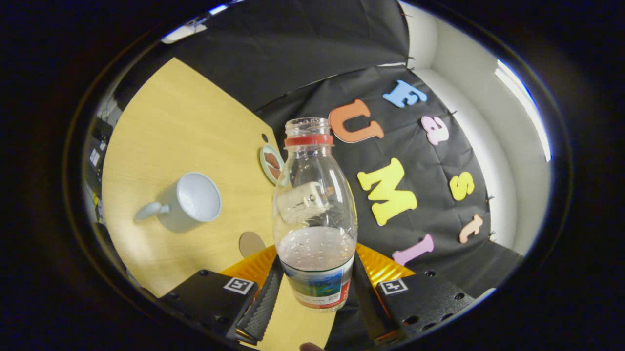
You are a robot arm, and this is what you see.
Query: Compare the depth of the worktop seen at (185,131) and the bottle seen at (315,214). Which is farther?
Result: The worktop.
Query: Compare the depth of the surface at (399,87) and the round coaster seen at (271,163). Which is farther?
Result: The surface at (399,87).
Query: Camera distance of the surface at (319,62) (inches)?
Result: About 32.4 inches.
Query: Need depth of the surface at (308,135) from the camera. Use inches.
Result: About 3.6 inches.
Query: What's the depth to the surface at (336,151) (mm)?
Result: About 908 millimetres.
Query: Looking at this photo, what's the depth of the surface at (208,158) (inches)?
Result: About 15.4 inches.
